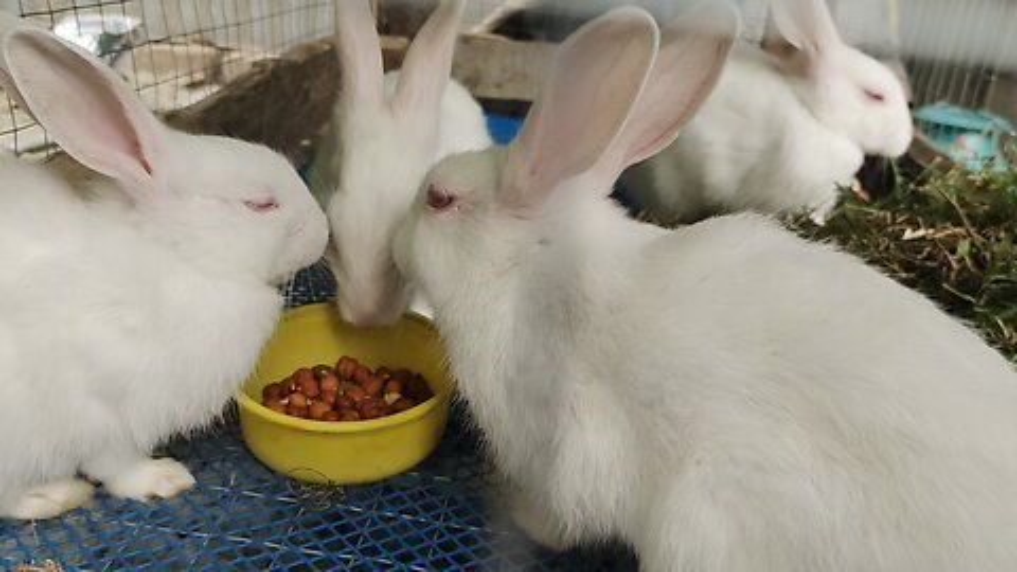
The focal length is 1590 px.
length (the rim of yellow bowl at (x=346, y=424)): 12.3 centimetres
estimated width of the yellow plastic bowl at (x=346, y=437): 12.7 centimetres
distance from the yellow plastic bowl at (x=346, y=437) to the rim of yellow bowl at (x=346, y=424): 1.0 centimetres
